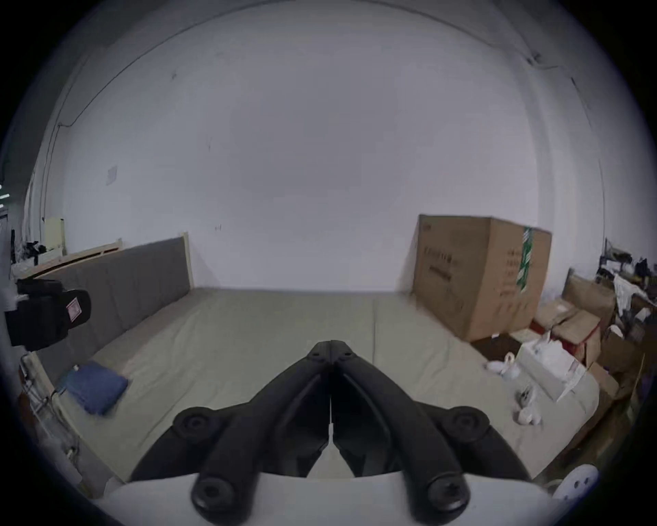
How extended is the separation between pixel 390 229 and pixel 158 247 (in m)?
1.35

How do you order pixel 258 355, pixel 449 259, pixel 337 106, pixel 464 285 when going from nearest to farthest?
pixel 258 355 → pixel 464 285 → pixel 449 259 → pixel 337 106

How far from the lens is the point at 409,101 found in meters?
0.90

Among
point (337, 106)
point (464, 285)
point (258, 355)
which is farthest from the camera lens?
point (337, 106)

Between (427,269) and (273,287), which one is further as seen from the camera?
(273,287)

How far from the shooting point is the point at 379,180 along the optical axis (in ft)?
3.44

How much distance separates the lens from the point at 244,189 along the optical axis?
3.437ft

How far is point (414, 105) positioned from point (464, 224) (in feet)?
2.92

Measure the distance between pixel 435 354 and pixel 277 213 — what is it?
1048 mm

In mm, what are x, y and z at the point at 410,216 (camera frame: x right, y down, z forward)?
(503, -284, 1098)

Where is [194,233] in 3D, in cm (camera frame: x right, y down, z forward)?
(-90.2, -20.5, 109.8)

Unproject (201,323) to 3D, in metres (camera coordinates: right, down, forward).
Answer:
(-0.568, 0.266, 0.722)

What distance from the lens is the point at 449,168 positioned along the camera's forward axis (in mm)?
1003

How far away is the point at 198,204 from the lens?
1057 mm

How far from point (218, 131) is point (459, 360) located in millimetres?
1735

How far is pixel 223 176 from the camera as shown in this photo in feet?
3.36

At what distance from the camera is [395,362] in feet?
1.83

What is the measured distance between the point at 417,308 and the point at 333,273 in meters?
0.53

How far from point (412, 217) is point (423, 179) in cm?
25.0

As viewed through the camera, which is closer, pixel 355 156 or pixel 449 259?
pixel 449 259

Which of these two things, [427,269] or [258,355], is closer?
[258,355]

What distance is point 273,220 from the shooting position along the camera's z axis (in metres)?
1.09

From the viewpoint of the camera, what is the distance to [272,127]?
3.147 ft
